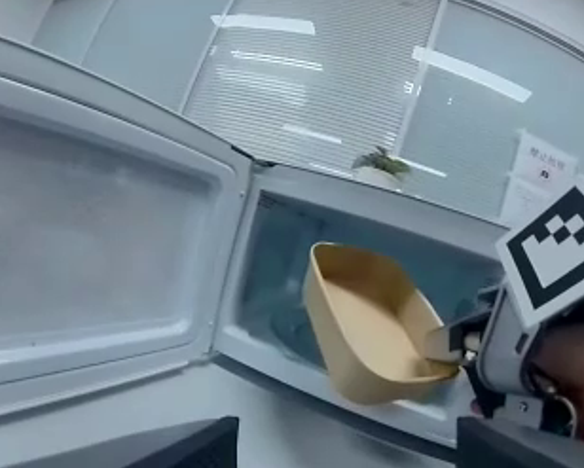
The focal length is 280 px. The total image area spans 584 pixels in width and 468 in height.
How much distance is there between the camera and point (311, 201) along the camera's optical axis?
31.4cm

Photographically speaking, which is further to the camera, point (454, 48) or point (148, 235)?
point (454, 48)

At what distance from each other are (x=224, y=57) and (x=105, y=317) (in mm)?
1581

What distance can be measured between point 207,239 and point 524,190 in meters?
1.353

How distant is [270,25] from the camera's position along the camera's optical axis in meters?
1.402

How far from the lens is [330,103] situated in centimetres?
128.5

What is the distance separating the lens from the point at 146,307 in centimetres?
26.6

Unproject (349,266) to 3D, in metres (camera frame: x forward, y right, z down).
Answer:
(0.308, 0.063, 0.035)

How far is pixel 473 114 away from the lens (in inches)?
44.27

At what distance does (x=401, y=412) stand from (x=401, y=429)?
21 millimetres

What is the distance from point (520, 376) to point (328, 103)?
136.6cm

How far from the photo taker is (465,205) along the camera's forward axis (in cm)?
110.6

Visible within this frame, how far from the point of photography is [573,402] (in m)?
0.086

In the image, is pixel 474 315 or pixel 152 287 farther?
pixel 152 287

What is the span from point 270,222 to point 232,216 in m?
0.078

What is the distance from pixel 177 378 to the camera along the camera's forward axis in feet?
0.954

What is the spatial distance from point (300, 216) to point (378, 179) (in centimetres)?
15.2

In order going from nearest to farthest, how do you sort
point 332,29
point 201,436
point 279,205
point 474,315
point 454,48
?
point 201,436
point 474,315
point 279,205
point 454,48
point 332,29

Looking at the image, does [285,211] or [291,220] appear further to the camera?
[291,220]

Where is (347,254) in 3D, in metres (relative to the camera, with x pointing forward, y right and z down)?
(0.305, 0.060, 0.022)

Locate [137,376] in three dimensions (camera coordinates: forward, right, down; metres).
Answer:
(0.249, -0.157, 0.132)

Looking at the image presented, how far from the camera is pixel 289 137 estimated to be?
1318mm

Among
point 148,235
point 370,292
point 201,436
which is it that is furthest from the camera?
point 370,292
